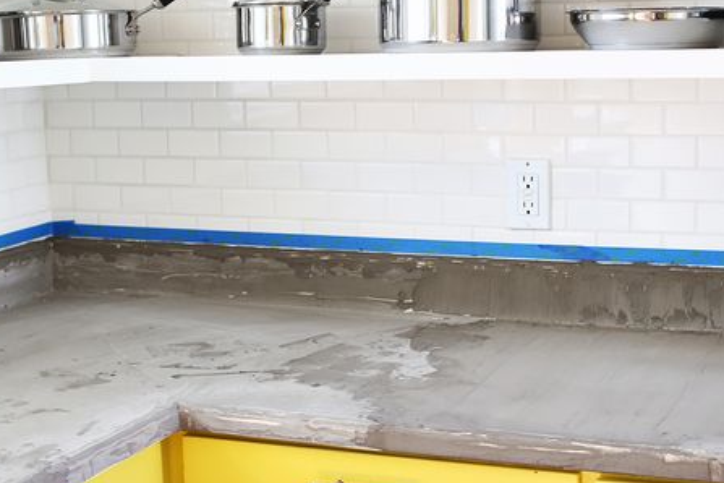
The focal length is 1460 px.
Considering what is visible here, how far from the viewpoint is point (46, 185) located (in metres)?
3.17

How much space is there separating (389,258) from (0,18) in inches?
35.0

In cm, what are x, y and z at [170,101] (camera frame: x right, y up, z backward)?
(-40, 29, -305)

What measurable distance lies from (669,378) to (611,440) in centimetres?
35

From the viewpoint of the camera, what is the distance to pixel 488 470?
2156 mm

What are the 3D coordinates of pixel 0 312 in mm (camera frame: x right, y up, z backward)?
(-748, -146, -2991)

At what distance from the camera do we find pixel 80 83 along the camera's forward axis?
294cm

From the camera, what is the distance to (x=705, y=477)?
202 cm

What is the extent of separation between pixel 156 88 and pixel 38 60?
1.21 ft

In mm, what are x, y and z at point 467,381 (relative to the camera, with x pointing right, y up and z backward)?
(173, -230, -2393)

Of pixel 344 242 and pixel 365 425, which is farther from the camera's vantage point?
pixel 344 242

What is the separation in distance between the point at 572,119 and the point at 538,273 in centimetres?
30

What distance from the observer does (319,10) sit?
272 cm

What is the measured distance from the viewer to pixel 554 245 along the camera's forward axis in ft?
9.14

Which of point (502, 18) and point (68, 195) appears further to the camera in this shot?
point (68, 195)

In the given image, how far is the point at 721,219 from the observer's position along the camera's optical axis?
2668 millimetres

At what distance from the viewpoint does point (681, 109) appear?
2.67m

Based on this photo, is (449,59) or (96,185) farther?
(96,185)

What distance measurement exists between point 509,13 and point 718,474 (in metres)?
0.90

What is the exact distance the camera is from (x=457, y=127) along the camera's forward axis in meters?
2.83

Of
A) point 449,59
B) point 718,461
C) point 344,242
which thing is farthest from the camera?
point 344,242

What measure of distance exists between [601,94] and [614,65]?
33 cm

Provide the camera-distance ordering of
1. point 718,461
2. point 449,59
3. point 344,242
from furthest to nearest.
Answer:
point 344,242 → point 449,59 → point 718,461
